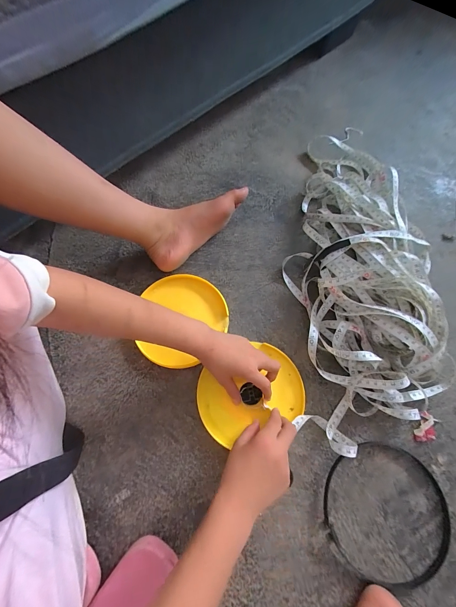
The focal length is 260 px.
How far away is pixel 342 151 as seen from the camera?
1.653ft

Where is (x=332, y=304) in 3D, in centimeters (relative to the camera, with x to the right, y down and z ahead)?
(16.0, 0.2, 39.6)

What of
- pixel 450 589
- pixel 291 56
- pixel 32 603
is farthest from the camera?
pixel 291 56

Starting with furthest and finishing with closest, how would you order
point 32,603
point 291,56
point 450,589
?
point 291,56 → point 450,589 → point 32,603

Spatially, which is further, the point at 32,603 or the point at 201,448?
the point at 201,448

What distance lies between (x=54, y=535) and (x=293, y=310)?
0.392 m

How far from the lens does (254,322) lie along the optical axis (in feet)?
1.368

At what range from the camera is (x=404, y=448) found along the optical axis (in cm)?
35.3

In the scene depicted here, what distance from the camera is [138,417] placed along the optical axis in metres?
0.367

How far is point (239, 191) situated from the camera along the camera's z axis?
0.418 metres

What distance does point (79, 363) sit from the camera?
1.305ft

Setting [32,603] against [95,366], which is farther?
[95,366]

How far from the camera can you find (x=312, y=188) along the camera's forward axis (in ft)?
1.542

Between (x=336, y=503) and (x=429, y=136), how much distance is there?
707 millimetres

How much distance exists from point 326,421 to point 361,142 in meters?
0.549

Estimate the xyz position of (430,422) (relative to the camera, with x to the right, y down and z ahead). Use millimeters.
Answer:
(279, 165, 358)

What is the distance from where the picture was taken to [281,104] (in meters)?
0.557

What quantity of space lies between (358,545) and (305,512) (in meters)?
0.073

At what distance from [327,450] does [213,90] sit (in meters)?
0.638

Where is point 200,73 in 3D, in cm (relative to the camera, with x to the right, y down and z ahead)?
(-4.8, -40.0, 44.4)

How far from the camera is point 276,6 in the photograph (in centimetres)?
36.9

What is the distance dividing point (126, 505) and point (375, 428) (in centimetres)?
35.2

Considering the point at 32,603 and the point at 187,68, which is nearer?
the point at 32,603
